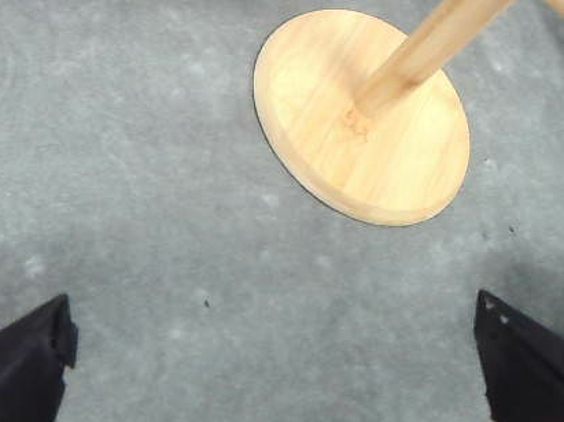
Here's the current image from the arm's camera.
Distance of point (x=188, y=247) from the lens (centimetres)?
Maybe 31.1 centimetres.
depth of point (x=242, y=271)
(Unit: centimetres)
I'd estimate 31.8 centimetres.
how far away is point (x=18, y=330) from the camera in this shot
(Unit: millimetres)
It's roughly 111 millimetres from the lens.
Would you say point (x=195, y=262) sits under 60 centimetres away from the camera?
yep
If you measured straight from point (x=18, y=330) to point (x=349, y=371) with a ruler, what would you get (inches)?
About 9.2 inches, straight-line.
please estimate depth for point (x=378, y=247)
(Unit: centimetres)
Roughly 36.0 centimetres.
